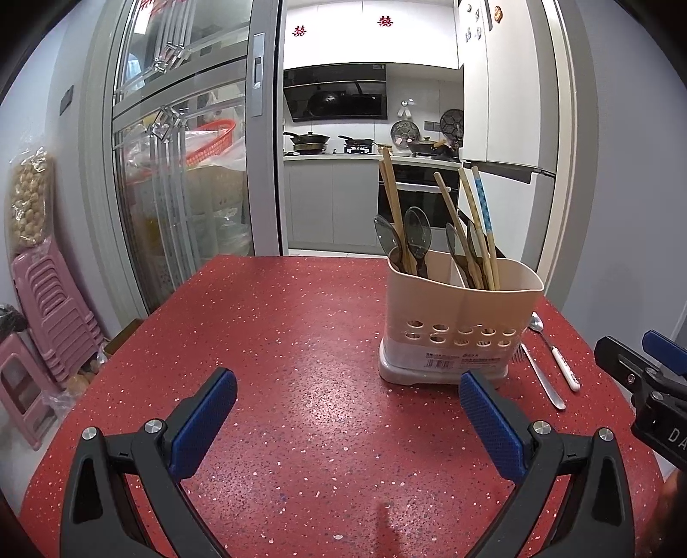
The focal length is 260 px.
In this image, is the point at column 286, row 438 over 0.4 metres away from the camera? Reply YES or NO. NO
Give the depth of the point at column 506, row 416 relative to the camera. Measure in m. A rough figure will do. ~0.07 metres
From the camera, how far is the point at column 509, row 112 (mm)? ~558 millimetres
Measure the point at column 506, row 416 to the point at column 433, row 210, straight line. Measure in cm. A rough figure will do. ~196 centimetres
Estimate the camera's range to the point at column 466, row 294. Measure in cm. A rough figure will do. ~21 centimetres
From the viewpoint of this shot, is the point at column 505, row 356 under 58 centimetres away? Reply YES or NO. YES
